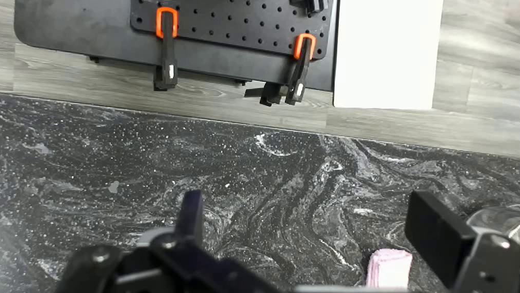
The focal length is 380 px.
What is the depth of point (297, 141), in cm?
55.5
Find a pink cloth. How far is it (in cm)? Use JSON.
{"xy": [389, 265], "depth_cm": 60.9}
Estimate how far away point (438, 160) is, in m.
0.639
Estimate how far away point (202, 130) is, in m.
0.513
